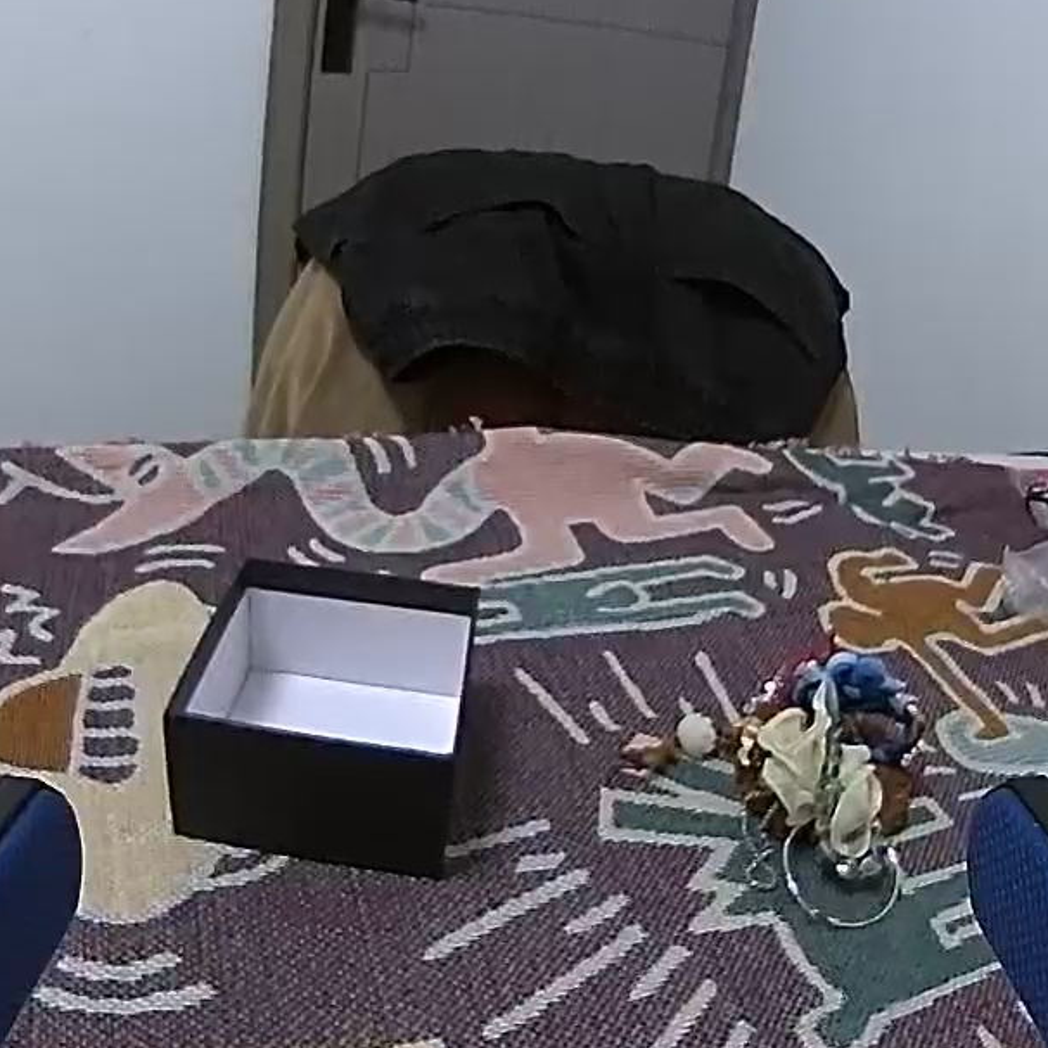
Question: Compare the depth of the black garment near 666,305 and the black box; which is closer to the camera?
a) the black garment b) the black box
Answer: b

Question: If you measured the black garment near 666,305 with a tape, what would you get along its longest side?
a) 256 millimetres b) 472 millimetres
Answer: b

